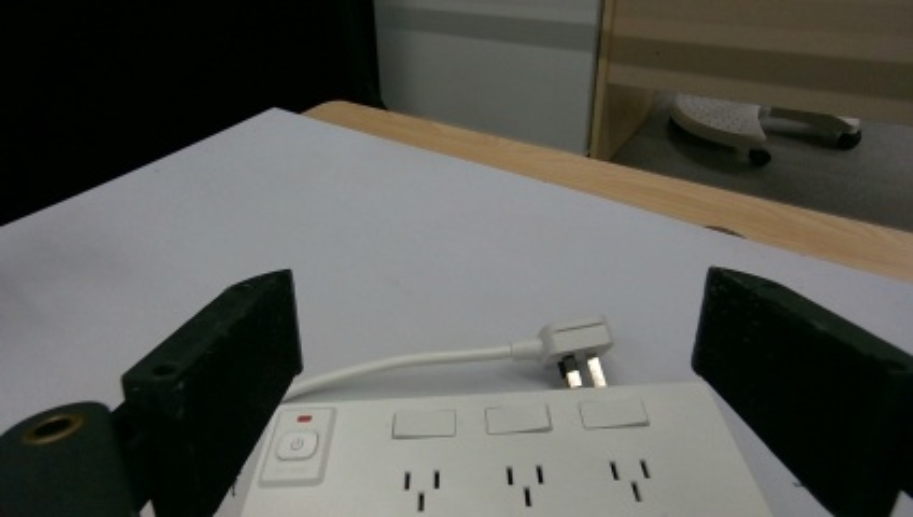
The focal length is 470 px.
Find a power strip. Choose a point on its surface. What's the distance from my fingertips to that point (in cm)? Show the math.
Where the fingertips would meet: at (492, 285), depth ~ 11.2 cm
Power strip: at (619, 449), depth ~ 20.2 cm
Forward = object depth - fingertip depth = 20.2 - 11.2 = 9.0 cm
Right of the fingertips ~ 6.2 cm
Down from the fingertips ~ 7.6 cm
Distance = sqrt(forward**2 + right**2 + down**2) = sqrt(9.0**2 + 6.2**2 + 7.6**2) = 13.3 cm
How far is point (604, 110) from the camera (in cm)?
144.1
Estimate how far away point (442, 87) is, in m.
1.626
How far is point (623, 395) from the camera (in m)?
0.222
